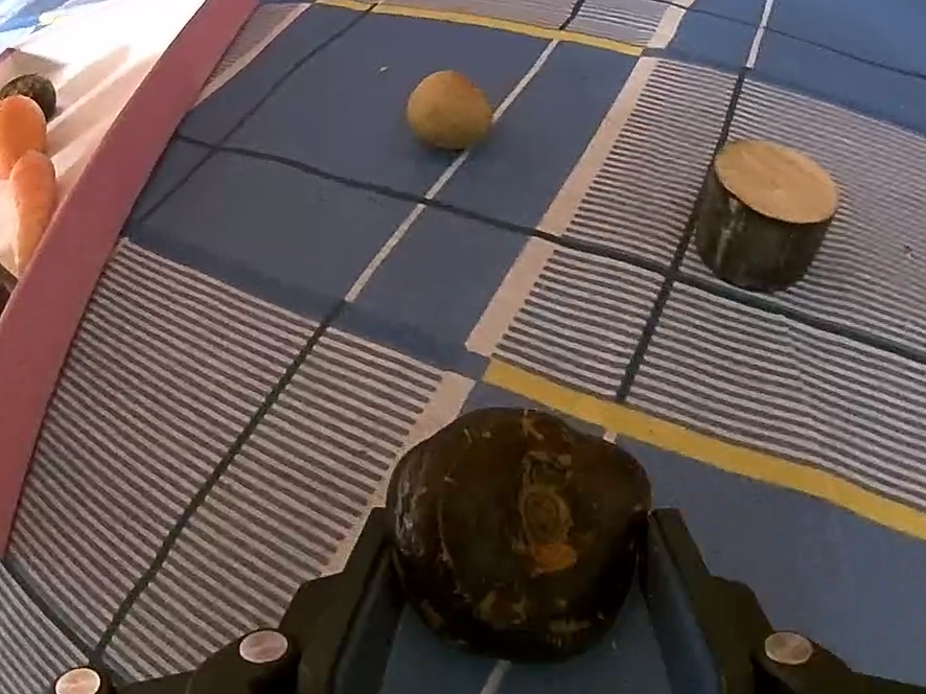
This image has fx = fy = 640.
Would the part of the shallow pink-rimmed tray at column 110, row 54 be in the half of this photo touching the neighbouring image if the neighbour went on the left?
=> yes
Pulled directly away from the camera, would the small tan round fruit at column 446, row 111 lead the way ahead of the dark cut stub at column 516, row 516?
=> yes
